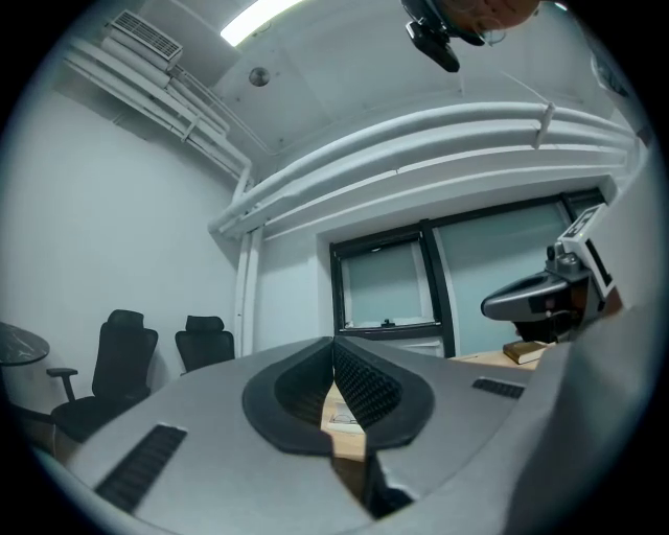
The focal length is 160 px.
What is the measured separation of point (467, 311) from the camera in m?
1.012

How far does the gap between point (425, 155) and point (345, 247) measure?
1043 mm

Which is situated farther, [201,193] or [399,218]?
[201,193]

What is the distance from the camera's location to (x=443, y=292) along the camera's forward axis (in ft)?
3.452

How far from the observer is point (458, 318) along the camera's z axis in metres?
1.037

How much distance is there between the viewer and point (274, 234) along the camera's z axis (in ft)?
5.698

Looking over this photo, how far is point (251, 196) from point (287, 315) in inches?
42.03

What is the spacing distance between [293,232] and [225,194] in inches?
45.77

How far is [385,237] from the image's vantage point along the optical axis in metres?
1.405

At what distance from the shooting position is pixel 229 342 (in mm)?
1222

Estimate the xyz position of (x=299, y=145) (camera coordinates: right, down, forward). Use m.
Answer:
(-0.442, -1.576, 1.768)

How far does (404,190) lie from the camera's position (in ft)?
3.858

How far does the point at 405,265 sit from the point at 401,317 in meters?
0.451

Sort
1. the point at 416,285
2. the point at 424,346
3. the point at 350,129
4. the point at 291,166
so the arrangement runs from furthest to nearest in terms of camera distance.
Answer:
the point at 350,129, the point at 416,285, the point at 424,346, the point at 291,166

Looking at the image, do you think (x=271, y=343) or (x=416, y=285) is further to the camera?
(x=271, y=343)

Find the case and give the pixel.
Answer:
[343, 420]

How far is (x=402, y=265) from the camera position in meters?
1.347

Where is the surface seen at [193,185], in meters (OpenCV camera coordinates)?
(-1.587, -0.908, 1.334)
